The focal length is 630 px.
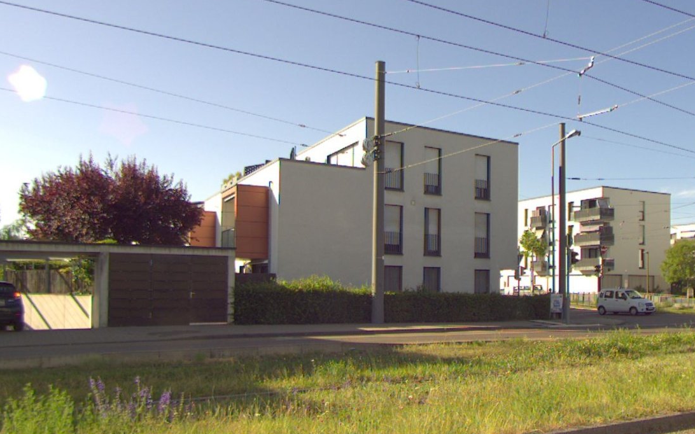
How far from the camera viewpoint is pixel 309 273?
90.6ft

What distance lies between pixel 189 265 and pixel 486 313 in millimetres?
13058

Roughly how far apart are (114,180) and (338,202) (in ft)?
32.6

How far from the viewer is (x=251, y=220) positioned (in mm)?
27925

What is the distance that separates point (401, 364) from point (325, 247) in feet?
57.8

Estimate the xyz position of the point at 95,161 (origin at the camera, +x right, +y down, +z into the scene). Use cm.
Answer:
(-1121, -235, 2921)

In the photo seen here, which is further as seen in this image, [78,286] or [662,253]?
[662,253]

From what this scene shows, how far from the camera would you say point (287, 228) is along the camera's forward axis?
89.5ft

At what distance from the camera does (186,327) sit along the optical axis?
19243mm

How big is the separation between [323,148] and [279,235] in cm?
816

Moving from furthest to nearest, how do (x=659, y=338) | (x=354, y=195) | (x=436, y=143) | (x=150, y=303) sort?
(x=436, y=143)
(x=354, y=195)
(x=150, y=303)
(x=659, y=338)

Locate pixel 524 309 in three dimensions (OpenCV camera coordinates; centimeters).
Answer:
(839, 419, 2888)

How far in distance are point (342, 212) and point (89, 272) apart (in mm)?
10703

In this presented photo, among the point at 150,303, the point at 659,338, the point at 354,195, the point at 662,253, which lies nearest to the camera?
the point at 659,338

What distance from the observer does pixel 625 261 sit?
74818 millimetres

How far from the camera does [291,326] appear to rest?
789 inches

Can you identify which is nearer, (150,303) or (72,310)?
(150,303)

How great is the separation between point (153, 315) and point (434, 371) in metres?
13.8

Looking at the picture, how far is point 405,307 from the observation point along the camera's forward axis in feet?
83.2

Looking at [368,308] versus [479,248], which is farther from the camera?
[479,248]

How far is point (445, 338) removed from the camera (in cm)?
1546

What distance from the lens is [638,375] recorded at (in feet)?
27.5

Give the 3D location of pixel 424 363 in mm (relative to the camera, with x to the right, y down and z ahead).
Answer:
(1353, 2461, 10774)
